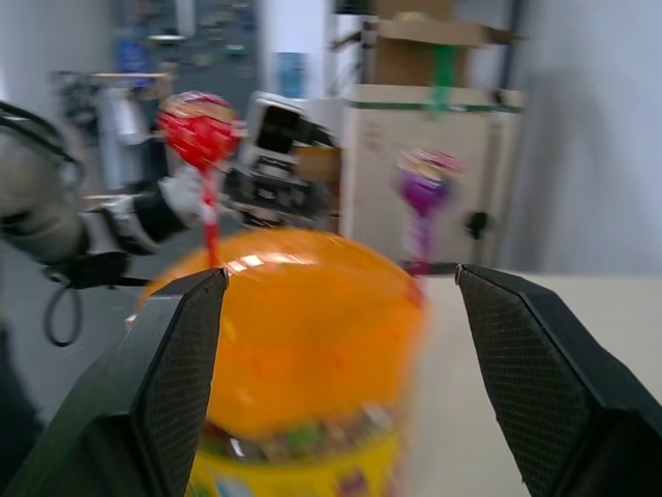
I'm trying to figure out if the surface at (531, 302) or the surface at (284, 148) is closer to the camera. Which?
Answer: The surface at (531, 302)
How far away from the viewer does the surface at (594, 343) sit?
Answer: 6 centimeters
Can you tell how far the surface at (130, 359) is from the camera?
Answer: 6 centimeters
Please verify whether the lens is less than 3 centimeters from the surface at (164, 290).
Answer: No
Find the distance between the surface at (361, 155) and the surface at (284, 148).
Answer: 66 centimeters
